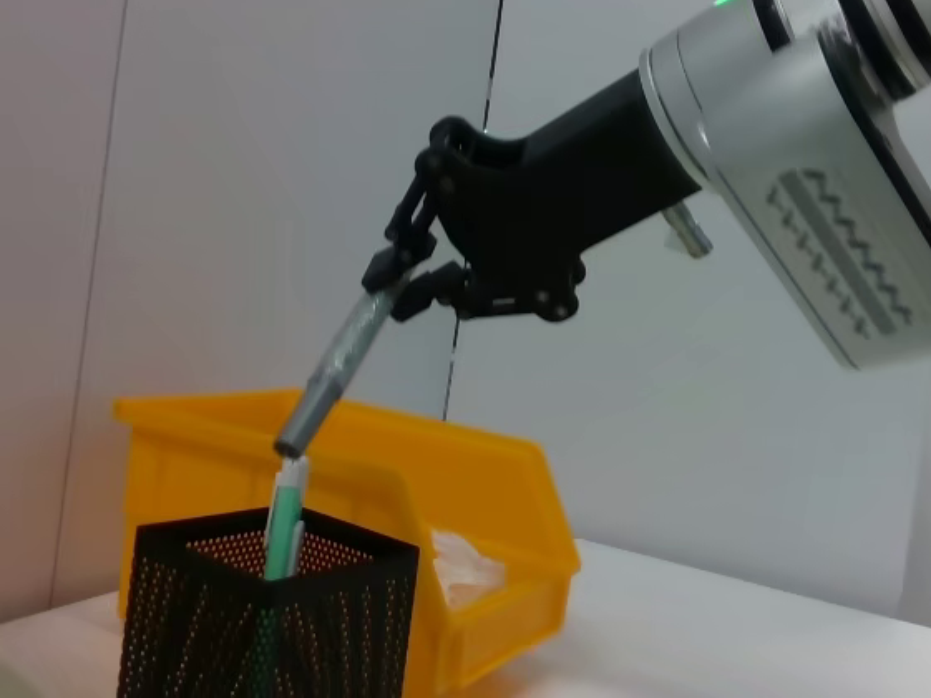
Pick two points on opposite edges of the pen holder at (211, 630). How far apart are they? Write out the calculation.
True size: about 9.6 cm
Edge pixels: (128, 603), (412, 603)
Size in the image = 412 - 128 = 284 px
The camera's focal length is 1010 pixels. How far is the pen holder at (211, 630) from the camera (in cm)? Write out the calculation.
Depth = focal length * true size / size in the image = 1010 * 9.6 / 284 = 34.1 cm
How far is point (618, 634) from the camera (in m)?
0.634
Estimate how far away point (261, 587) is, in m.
0.313
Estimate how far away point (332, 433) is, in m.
0.621
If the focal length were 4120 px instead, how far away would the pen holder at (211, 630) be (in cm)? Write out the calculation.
Depth = focal length * true size / size in the image = 4120 * 9.6 / 284 = 139.3 cm
